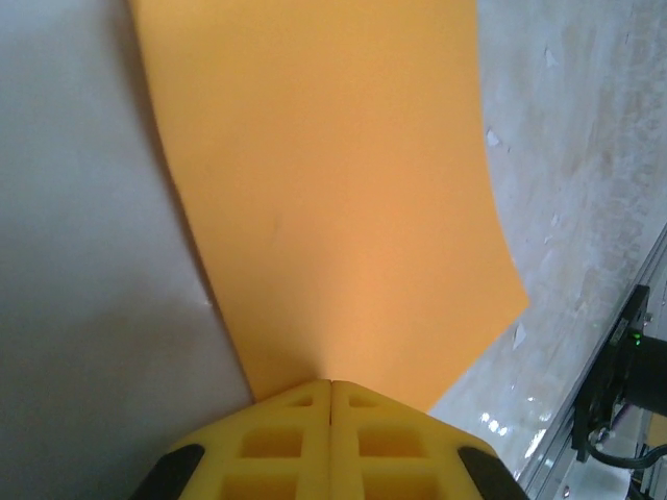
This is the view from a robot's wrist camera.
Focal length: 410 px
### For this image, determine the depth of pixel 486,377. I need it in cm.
It's about 16.6 cm away.

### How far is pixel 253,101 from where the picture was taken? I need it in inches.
The depth is 2.7 in.

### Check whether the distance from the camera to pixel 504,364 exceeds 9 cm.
yes

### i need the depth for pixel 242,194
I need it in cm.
Looks like 7.0 cm.

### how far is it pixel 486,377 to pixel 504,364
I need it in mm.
Around 19 mm.

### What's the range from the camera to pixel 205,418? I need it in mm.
I'd estimate 74 mm.

